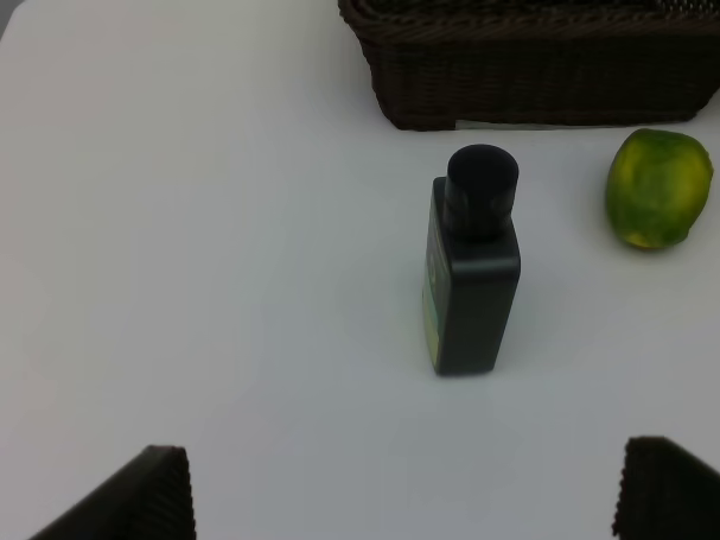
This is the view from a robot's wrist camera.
**Straight-line distance, gripper fingertips to the green fruit @ x=657, y=188? Roughly is fine.**
Roughly 0.36m.

**What's the depth of the pump bottle @ x=470, y=268 in this frame? Roughly is fine.**
0.33m from the camera.

**Figure out whether the dark basket @ x=546, y=71 lies left or right of the hand.**
The answer is right.

**How far sideways must you move the gripper to be aligned with the pump bottle @ x=470, y=268? Roughly is fine.**
About 0.04m to the right.

